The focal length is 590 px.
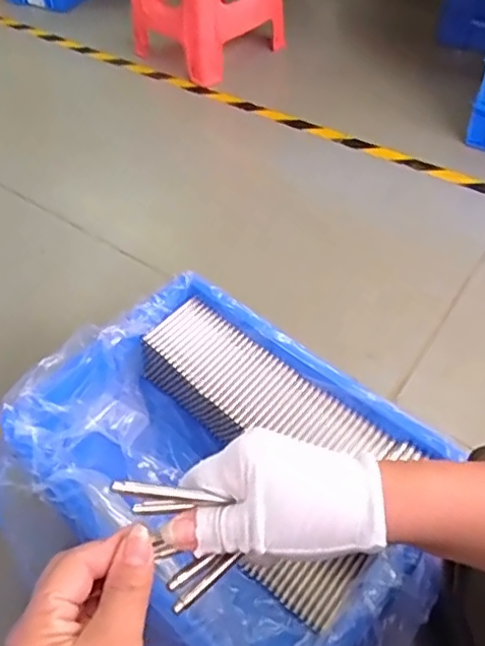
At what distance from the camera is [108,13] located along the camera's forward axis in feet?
6.421

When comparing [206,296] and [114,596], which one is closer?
[114,596]

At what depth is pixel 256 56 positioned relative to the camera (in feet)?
5.486

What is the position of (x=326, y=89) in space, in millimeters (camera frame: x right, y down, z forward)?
(236, -656, 1628)

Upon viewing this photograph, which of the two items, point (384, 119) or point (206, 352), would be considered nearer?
point (206, 352)

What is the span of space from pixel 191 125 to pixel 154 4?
338 millimetres

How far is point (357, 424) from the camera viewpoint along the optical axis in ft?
2.157

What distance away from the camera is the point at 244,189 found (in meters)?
1.560

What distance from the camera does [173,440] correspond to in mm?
731

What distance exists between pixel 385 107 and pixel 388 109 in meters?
0.014

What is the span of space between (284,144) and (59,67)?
2.314ft

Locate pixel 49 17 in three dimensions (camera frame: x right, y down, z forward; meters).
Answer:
(-0.676, -1.070, 1.956)

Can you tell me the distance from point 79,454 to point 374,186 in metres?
0.946

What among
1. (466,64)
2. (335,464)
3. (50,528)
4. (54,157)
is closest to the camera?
(335,464)

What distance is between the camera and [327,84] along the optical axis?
163.5 centimetres

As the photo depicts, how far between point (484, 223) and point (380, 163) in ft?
0.916

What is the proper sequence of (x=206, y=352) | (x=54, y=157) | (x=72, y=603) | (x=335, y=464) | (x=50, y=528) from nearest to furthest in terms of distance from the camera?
(x=72, y=603)
(x=335, y=464)
(x=50, y=528)
(x=206, y=352)
(x=54, y=157)

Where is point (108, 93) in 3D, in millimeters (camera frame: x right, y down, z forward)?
(-375, -642, 1585)

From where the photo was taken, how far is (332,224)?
145.3 cm

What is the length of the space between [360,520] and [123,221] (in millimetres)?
1449

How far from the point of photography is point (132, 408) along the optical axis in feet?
2.491

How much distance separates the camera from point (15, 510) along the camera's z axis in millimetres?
650

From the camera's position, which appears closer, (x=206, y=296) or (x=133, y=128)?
(x=206, y=296)
